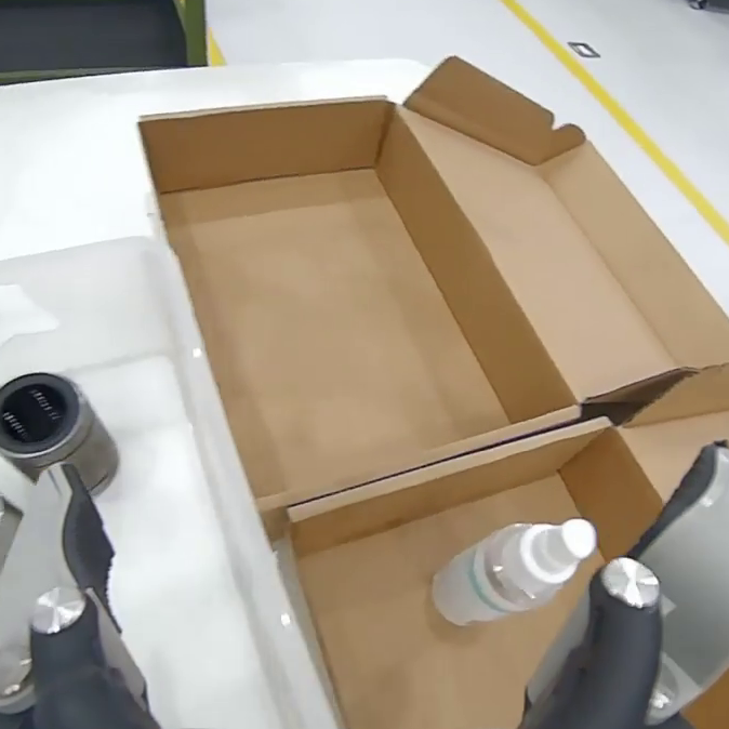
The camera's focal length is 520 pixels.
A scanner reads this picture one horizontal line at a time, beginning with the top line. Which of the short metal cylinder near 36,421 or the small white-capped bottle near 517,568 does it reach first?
the short metal cylinder
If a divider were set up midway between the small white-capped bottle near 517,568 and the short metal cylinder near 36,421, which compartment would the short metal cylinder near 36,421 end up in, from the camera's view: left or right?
left
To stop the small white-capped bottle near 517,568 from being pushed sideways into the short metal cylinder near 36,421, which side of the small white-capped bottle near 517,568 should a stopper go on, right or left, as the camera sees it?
left
